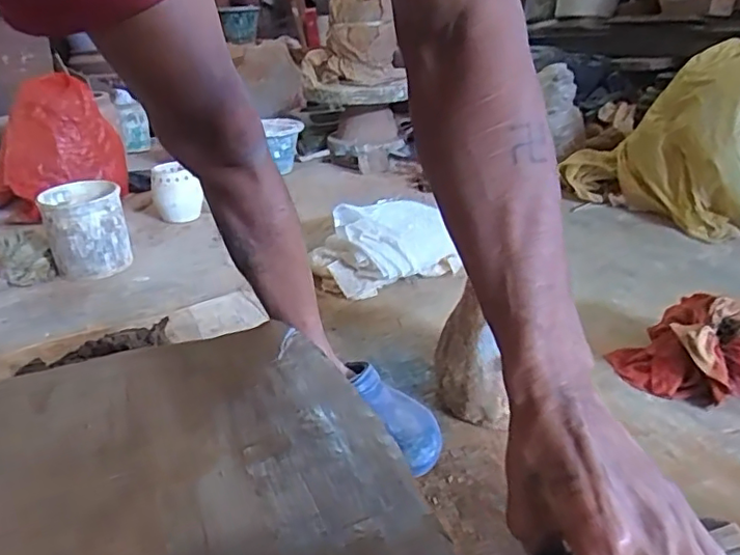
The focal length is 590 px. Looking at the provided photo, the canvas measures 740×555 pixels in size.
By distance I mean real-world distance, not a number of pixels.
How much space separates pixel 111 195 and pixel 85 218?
84 millimetres

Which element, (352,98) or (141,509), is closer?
(141,509)

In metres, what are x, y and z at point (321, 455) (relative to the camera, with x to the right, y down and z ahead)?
(-0.043, 0.153, 0.504)

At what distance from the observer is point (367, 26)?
2076mm

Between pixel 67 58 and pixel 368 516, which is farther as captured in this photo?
pixel 67 58

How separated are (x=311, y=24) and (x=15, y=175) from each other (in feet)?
5.402

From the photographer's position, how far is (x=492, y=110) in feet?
1.198

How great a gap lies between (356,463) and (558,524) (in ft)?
0.690

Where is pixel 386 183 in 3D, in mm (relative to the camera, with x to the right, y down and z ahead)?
(52, -316, 1994)

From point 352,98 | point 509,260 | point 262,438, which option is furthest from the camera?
point 352,98

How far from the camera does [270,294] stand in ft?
2.482

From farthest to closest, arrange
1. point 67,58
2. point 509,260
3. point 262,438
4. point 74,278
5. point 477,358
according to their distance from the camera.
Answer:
point 67,58
point 74,278
point 477,358
point 262,438
point 509,260

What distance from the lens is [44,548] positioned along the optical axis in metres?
0.400

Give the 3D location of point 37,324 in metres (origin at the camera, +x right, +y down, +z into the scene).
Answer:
(-0.689, 0.097, 1.178)

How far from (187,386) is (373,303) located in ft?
2.169

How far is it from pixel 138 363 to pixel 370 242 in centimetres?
70.6

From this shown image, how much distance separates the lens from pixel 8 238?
53.24 inches

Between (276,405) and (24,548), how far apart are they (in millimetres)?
237

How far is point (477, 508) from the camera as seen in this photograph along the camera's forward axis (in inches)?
29.63

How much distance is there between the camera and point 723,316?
0.948 metres

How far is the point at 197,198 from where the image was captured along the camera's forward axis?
1585mm

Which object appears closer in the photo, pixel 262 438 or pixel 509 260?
pixel 509 260

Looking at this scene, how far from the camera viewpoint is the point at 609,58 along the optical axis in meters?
2.557
